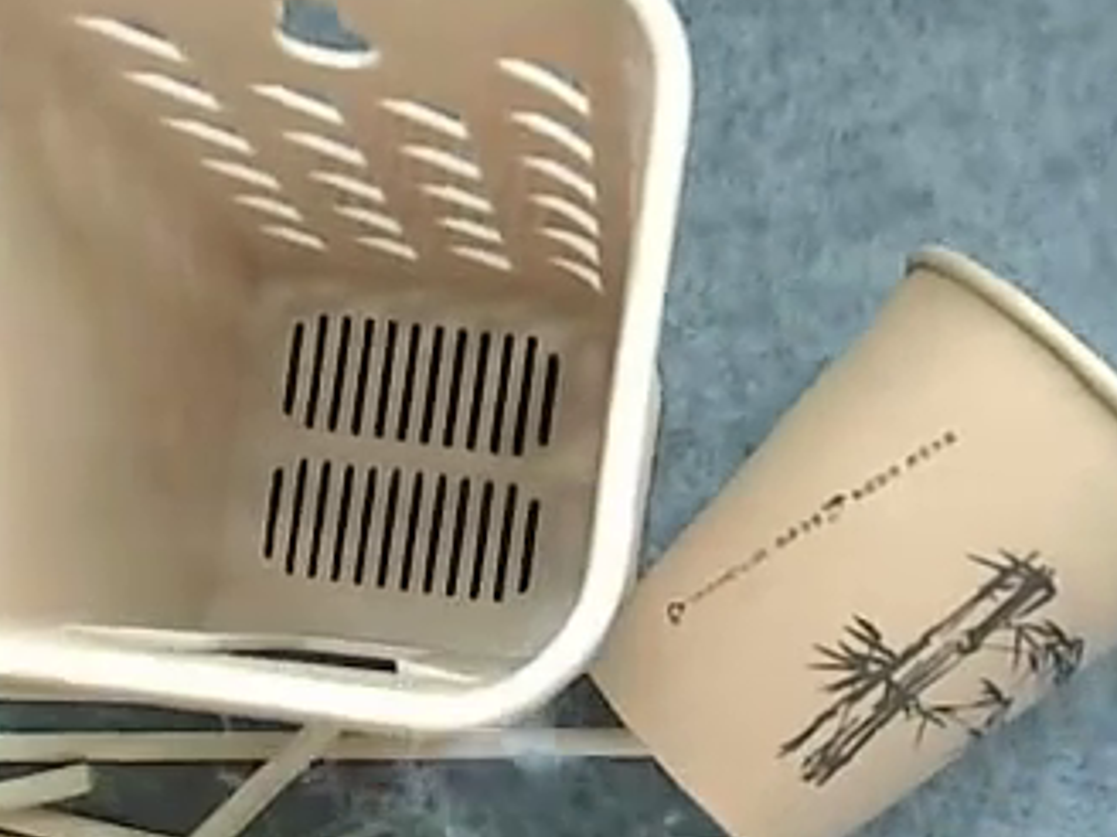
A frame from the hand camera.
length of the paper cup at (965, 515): 0.091 metres.
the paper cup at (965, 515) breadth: 0.058 metres.
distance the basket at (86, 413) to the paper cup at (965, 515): 0.129 metres.
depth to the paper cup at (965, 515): 0.228 metres.
